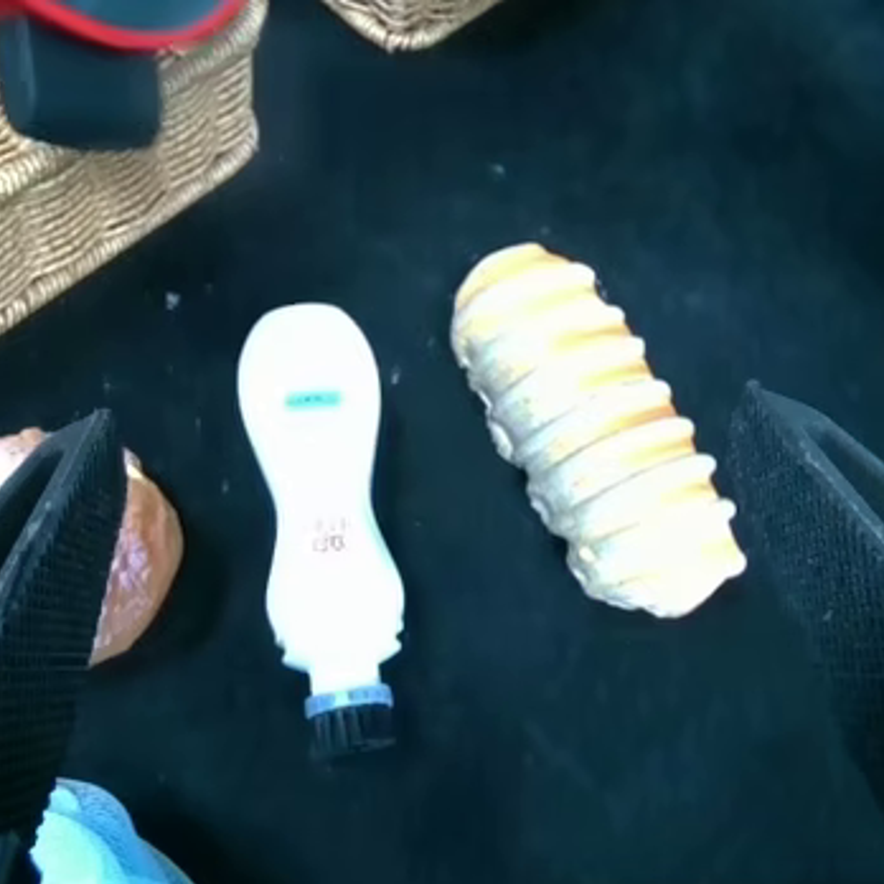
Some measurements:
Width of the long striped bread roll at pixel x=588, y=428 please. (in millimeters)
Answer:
58 mm
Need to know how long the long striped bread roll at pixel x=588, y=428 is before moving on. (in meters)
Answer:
0.143 m
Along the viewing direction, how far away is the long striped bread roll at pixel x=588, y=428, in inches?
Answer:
10.9 in
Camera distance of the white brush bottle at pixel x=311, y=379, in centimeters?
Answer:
27.4 cm
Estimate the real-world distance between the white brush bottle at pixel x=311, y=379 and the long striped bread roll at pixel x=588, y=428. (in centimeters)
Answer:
9.5 cm
